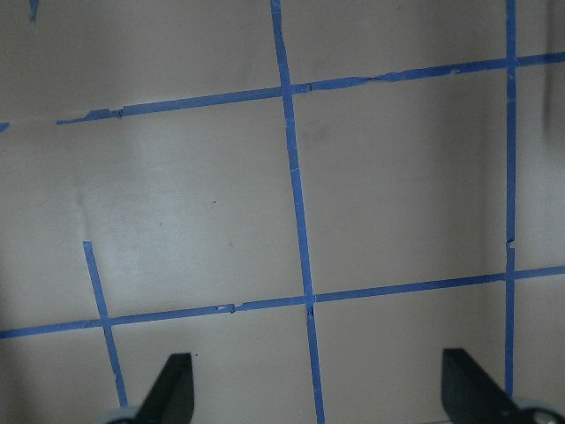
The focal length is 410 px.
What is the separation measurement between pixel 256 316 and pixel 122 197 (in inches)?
8.18

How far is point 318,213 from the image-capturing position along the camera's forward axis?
0.464 metres

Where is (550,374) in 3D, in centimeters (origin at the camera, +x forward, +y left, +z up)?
(51.2, -33.2, -20.8)

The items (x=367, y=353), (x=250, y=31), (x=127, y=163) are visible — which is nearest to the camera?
(x=250, y=31)

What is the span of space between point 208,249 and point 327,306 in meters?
0.156

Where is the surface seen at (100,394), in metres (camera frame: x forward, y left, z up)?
(0.512, 0.236, -0.233)

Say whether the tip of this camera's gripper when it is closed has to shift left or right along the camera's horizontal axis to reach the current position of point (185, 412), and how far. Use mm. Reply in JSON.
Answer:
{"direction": "left", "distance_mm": 45}

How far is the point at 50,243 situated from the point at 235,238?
0.212 metres

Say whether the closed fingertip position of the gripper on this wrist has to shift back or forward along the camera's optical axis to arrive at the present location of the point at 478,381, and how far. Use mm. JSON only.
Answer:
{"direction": "back", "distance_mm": 38}

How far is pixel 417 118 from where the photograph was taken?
0.442m

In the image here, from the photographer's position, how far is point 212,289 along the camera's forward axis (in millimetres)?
483

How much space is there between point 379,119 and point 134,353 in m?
0.401

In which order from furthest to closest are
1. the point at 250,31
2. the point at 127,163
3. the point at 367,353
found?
1. the point at 367,353
2. the point at 127,163
3. the point at 250,31

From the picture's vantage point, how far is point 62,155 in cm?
44.6

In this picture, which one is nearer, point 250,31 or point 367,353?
point 250,31

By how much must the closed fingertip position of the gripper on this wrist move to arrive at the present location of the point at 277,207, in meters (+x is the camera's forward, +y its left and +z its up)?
(0.302, 0.022, 0.062)

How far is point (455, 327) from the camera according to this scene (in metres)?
0.496

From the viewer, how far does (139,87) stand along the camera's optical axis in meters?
0.432

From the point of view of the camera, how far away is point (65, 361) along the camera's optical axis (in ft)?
1.644

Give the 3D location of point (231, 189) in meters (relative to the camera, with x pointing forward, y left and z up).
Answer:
(0.457, 0.063, 0.022)

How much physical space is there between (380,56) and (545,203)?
25.1cm

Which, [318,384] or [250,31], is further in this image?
[318,384]

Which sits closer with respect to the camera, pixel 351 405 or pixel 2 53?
pixel 2 53

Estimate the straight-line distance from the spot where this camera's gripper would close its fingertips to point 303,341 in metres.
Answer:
0.354

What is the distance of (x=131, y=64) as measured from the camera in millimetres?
427

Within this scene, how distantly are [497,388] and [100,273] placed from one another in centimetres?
45.5

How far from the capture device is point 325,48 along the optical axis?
1.397 ft
